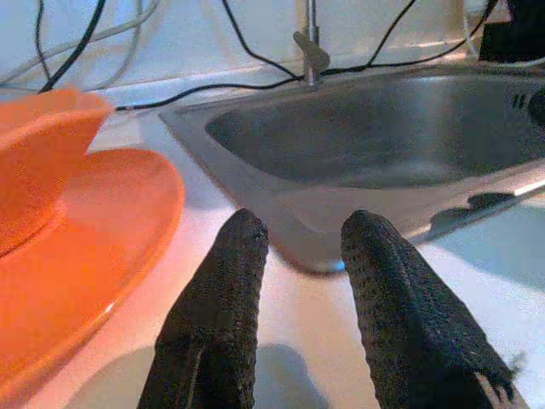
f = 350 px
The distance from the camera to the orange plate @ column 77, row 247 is 0.176 m.
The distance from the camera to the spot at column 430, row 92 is 0.585 m.
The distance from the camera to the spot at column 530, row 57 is 0.547 m.
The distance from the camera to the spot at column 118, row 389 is 0.112 m.
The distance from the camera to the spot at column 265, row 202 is 0.208 m.
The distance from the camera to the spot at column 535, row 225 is 0.171 m.
